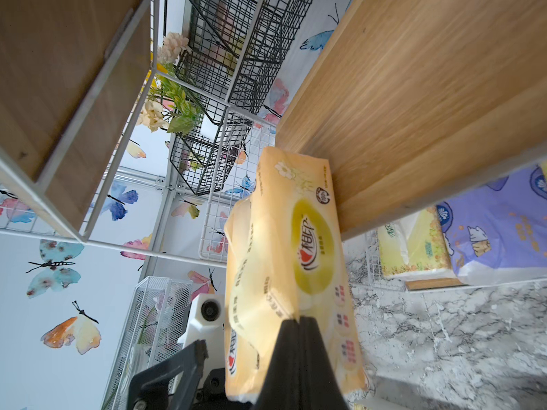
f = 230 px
Operator: Pick the nearer of the surface at (430, 111) and the surface at (172, 73).
Robot: It looks like the surface at (430, 111) is nearer.
Operator: How far is the surface at (538, 46) from me, looking through this camera (centimetres)?
Robot: That's 6.7 centimetres.
Operator: 40 centimetres — is the surface at (136, 270) closer than that to the camera? Reply YES or NO.
Robot: NO
Operator: Along the viewing direction, how far away is the surface at (317, 225) (centimetres)?
Robot: Roughly 12.5 centimetres.
Operator: which one closer to camera, the surface at (527, 55) or the surface at (247, 286)?
Robot: The surface at (527, 55) is closer.
Operator: how far is it the surface at (430, 111) to the surface at (527, 55)
(Unit: centimetres)
Robot: My estimate is 3.3 centimetres.
